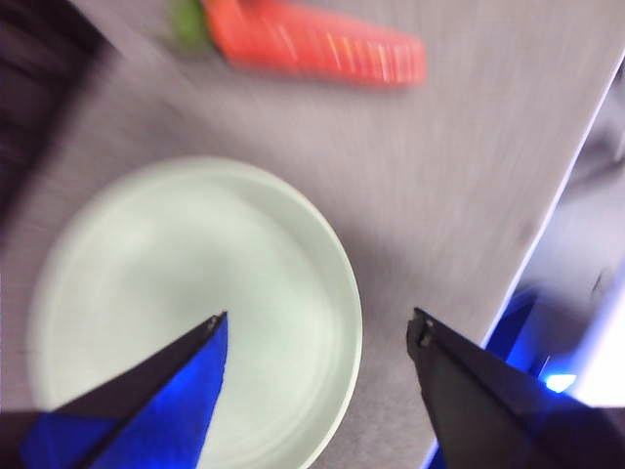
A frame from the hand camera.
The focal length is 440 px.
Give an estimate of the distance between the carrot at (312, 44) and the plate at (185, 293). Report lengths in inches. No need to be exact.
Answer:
7 in
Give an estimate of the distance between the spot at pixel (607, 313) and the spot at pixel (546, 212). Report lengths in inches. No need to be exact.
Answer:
3 in
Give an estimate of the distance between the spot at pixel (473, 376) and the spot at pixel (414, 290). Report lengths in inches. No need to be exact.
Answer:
8 in
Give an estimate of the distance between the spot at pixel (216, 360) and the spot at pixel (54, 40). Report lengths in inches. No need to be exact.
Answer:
12 in
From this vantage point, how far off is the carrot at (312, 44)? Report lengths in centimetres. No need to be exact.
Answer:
28 cm
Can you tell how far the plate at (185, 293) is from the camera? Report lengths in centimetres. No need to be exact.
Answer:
29 cm
